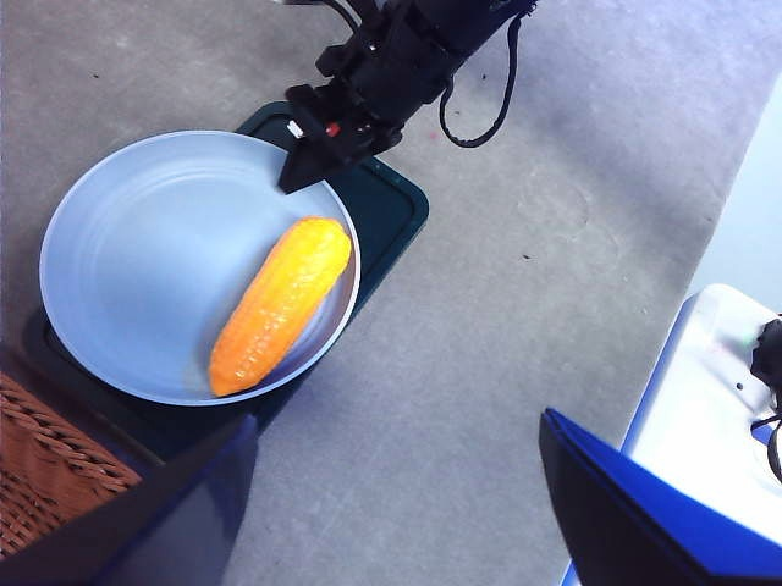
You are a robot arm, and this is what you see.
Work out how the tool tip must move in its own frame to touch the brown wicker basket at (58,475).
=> It needs 181 millimeters to the left, 121 millimeters down and 136 millimeters forward.
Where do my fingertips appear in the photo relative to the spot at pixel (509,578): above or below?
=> The fingertips appear above the spot at pixel (509,578) in the photo.
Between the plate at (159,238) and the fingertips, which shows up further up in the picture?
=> In the picture, the plate at (159,238) appears further up.
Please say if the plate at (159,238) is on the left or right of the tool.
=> Left for the plate at (159,238).
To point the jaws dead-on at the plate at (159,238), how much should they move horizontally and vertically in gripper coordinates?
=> Aligning the claw with the plate at (159,238) in the gripper's frame takes 170 millimeters to the left and 30 millimeters down.
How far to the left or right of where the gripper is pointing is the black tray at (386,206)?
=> Roughly 12 millimeters to the left for the black tray at (386,206).
